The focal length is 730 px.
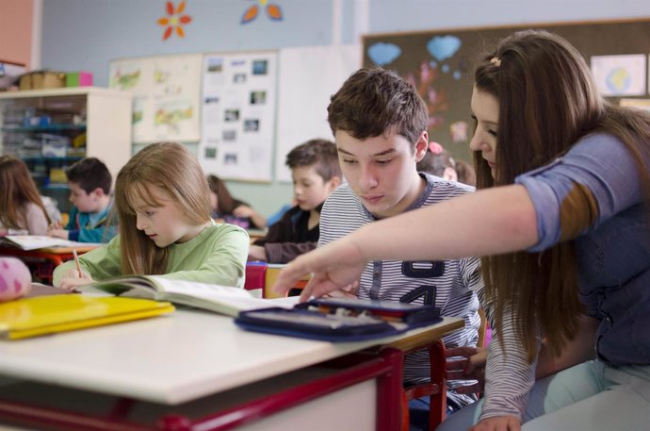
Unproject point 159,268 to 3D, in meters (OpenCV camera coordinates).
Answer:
(-0.45, 0.14, 1.98)

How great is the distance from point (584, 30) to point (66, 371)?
4.46 m

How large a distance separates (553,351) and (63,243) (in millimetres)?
2606

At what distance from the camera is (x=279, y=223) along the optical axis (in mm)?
3531

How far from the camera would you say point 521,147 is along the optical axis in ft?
3.65

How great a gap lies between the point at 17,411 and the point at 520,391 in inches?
31.9

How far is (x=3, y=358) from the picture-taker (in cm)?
72

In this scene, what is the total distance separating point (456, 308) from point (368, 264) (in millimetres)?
209

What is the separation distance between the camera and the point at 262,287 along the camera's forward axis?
7.13ft

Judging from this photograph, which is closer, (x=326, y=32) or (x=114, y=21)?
(x=326, y=32)

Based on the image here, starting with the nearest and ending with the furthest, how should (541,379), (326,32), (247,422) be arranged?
(247,422), (541,379), (326,32)

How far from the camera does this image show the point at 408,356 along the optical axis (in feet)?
4.91

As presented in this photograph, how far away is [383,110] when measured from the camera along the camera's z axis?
5.21 feet

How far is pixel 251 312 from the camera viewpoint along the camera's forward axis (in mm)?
977

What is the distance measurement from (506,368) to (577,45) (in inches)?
147

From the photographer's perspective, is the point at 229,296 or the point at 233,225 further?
the point at 233,225

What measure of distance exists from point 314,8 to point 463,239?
4819mm

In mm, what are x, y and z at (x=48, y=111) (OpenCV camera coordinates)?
(-2528, -948, 6676)

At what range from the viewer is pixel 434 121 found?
4883 millimetres

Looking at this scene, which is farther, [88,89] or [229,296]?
[88,89]

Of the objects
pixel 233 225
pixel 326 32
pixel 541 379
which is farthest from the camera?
pixel 326 32

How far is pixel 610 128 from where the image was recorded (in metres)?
1.04

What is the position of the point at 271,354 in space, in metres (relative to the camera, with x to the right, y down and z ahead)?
(-0.06, 0.15, 0.79)
